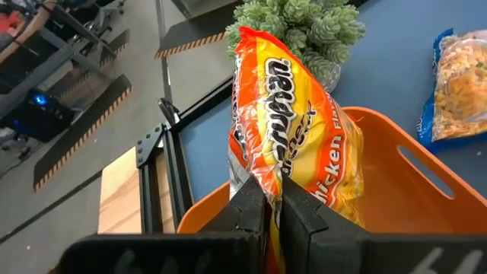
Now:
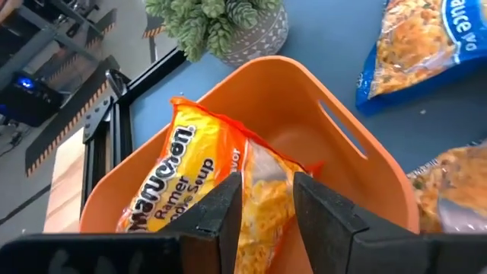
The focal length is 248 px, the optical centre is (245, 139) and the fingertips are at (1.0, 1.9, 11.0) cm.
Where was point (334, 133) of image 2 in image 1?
[411, 174]
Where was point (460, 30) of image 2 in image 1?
out of view
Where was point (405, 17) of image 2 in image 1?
[459, 73]
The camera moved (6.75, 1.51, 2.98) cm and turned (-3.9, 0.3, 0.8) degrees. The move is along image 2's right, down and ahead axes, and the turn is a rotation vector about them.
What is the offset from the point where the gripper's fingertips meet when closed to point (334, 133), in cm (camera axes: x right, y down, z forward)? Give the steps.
Match in image 1: (411, 174)
Lens distortion: small
With the camera's turn undone = (411, 174) rotated by (3.9, -0.3, -0.8) degrees = (408, 155)
Parallax in x = 408 - 334 = 74 px
Pixels from centre = 408 - 245 = 163 px
Depth = (focal length * move right - pixels from centre * move ahead) / parallax = (248 * 6.75 - 163 * 2.98) / 74 = (1674 - 485.74) / 74 = 1188.26 / 74 = 16.1 cm
Right of the camera = (x - centre x) * depth / focal length = (334 - 245) * 16.1 / 248 = 5.8 cm
Down from the camera = (y - centre y) * depth / focal length = (133 - 139) * 16.1 / 248 = -0.4 cm
Offset = (right, down, depth) - fingertips = (5.8, -0.4, 16.1) - (1.0, 1.9, 11.0) = (4.8, -2.3, 5.1) cm
Would the fingertips close on that exact spot? no
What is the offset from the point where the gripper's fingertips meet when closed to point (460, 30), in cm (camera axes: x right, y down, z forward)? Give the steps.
Match in image 1: out of view, so can't triangulate
Estimated depth ~ 15.2 cm
Right of the camera ~ 13.4 cm
Down from the camera ~ -6.8 cm
Offset = (right, down, depth) - fingertips = (13.4, -6.8, 15.2) - (1.0, 1.9, 11.0) = (12.4, -8.7, 4.2) cm
Would the fingertips close on that exact spot? no
